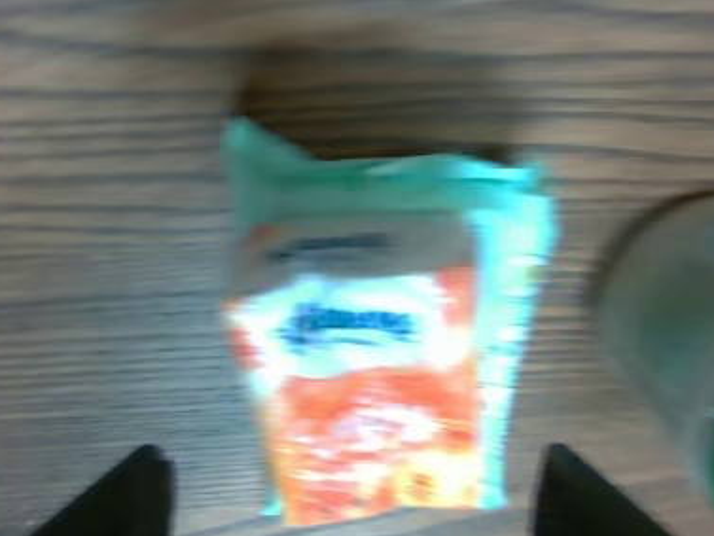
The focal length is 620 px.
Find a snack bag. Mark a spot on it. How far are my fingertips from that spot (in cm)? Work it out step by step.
Where the fingertips would meet: pixel (336, 479), depth ≈ 9.5 cm
Snack bag: pixel (392, 247), depth ≈ 12.2 cm
Forward = object depth - fingertip depth = 12.2 - 9.5 = 2.7 cm
Right of the fingertips ≈ 1.1 cm
Down from the fingertips ≈ -3.7 cm
Distance = √(forward² + right² + down²) = √(2.7² + 1.1² + (-3.7)²) = 4.7 cm
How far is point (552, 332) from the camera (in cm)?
19.1
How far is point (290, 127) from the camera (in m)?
0.154
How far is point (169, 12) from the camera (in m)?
0.139
